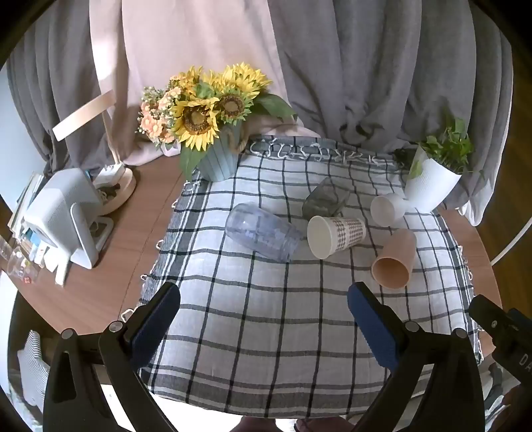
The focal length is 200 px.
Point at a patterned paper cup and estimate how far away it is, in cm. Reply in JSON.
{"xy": [329, 236], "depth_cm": 31.0}
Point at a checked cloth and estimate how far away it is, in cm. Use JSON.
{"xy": [263, 336], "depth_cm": 27.6}
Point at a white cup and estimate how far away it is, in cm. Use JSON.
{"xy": [386, 209], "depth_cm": 37.6}
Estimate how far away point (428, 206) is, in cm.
41.4
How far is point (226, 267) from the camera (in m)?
0.351
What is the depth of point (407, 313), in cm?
27.9
